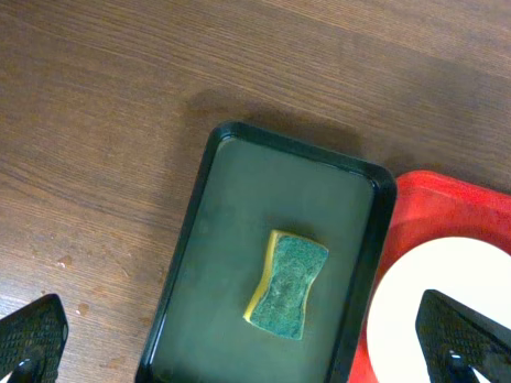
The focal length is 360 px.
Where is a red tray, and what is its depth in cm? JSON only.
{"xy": [445, 207], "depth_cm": 38.3}
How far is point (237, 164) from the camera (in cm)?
37.2
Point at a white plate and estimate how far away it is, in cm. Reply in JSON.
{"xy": [459, 266], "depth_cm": 37.4}
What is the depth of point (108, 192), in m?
0.365
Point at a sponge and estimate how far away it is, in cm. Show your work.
Location: (295, 256)
Endpoints: (270, 332), (302, 238)
Apparent span = √((302 - 270)² + (332 - 238)²) = 99 px
Real span ≈ 9.3 cm
Depth = focal length · real span / apparent span = 360 · 9.3 / 99 = 33.8 cm
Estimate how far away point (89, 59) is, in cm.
37.6
